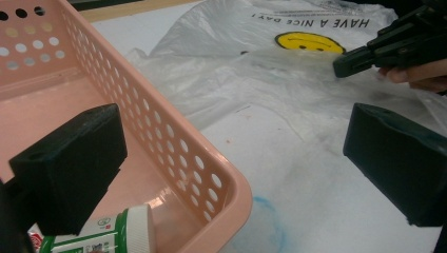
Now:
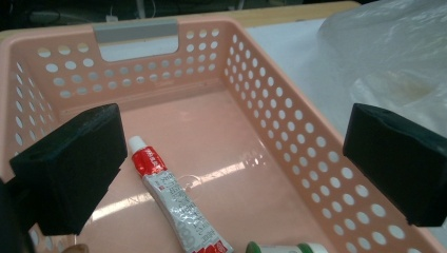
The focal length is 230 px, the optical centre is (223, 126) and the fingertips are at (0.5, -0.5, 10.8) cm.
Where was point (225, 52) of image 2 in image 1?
[67, 34]
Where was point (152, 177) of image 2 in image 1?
out of view
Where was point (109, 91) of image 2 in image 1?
out of view
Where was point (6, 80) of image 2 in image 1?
out of view
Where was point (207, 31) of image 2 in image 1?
[26, 9]
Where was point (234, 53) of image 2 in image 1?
[75, 36]
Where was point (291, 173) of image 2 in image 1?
[149, 151]
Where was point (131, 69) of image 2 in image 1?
out of view
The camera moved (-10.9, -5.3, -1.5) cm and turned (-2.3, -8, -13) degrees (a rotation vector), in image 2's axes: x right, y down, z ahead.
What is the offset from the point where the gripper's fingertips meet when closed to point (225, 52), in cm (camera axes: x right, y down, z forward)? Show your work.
In image 1: (67, 34)
Lens distortion: small
Corrected for the turn = (67, 34) rotated by (2.3, 8, 13) degrees = (131, 3)
Disparity in x = 131 - 225 = -94 px
Pixels from centre = 131 - 223 = -92 px
Depth = (focal length * move right - pixels from centre * move ahead) / disparity = (230 * (-10.9) - (-92) * (-1.5)) / (-94) = (-2507 - 138) / (-94) = -2645 / (-94) = 28.1 cm
Right of the camera = (x - centre x) * depth / focal length = (225 - 223) * 28.1 / 230 = 0.2 cm
Down from the camera = (y - centre y) * depth / focal length = (52 - 126) * 28.1 / 230 = -9.0 cm
Offset = (right, down, depth) - fingertips = (0.2, -9.0, 28.1) - (0.5, -0.5, 10.8) = (-0.3, -8.5, 17.3) cm
If I closed now, would that point be between the fingertips? no
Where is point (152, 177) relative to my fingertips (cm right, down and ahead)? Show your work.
In image 1: out of view, so can't triangulate
Estimated depth ≈ 19.7 cm
Right of the camera = (x - centre x) * depth / focal length = (152 - 223) * 19.7 / 230 = -6.1 cm
Down from the camera = (y - centre y) * depth / focal length = (177 - 126) * 19.7 / 230 = 4.4 cm
Offset = (right, down, depth) - fingertips = (-6.1, 4.4, 19.7) - (0.5, -0.5, 10.8) = (-6.6, 4.9, 8.9) cm
If I closed now, would that point be between the fingertips? no
